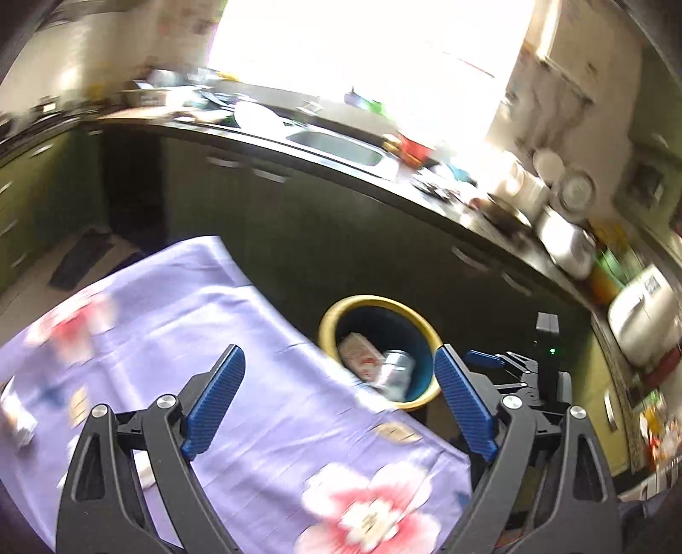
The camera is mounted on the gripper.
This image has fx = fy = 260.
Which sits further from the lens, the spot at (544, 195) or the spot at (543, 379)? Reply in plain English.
Looks like the spot at (544, 195).

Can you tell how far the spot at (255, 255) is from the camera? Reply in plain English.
I'd say 89.1cm.

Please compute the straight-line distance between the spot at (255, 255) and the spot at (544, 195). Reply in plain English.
About 117.5cm, straight-line.

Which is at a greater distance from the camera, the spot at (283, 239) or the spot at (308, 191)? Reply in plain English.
The spot at (283, 239) is farther.

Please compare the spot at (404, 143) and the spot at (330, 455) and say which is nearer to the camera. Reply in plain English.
The closer one is the spot at (330, 455).

